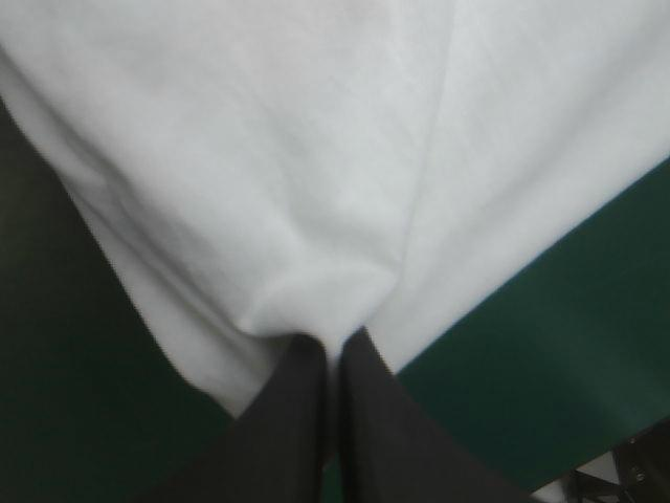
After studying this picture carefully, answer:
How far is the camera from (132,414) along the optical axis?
0.602ft

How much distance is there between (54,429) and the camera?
18.2cm

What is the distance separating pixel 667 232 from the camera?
7.59 inches

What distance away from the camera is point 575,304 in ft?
0.64

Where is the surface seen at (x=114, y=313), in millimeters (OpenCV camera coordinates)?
(-71, 29, 171)

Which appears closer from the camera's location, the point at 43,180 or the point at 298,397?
the point at 298,397

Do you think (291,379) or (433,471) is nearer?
(433,471)

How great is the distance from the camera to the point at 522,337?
197 mm

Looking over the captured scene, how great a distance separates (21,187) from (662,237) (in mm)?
217

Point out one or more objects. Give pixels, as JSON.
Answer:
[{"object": "T-shirt", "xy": [314, 158]}]

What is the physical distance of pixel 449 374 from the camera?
19.7 cm

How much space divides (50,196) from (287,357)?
10.0cm

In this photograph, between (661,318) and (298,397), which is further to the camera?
(661,318)

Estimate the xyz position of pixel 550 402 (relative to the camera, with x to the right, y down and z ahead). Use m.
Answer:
(0.088, 0.072, 0.211)

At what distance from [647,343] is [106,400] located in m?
0.21

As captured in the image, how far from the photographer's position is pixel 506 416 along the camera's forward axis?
0.684 feet

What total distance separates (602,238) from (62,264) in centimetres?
18.4

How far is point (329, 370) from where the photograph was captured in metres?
0.11
